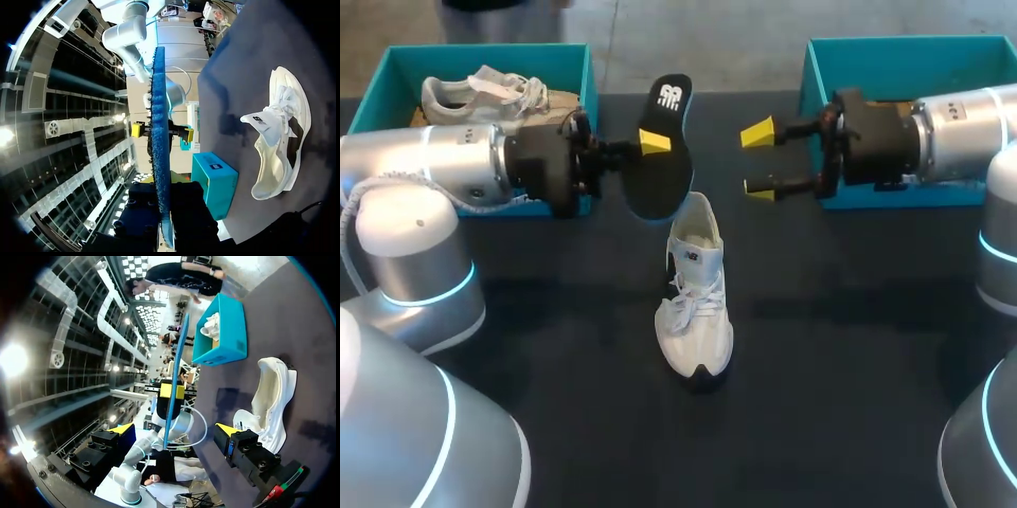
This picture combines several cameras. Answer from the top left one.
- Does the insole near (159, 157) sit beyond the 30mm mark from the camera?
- Yep
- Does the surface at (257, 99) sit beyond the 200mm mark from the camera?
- Yep
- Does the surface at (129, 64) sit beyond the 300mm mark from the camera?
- Yep
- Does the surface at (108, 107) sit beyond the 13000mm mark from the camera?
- Nope
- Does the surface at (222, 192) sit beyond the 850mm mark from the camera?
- Nope
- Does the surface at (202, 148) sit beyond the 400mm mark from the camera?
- Yep
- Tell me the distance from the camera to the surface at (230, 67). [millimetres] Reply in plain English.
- The surface at (230, 67) has a depth from the camera of 388mm.
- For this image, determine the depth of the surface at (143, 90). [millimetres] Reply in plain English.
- Seen from the camera, the surface at (143, 90) lies at a depth of 2124mm.
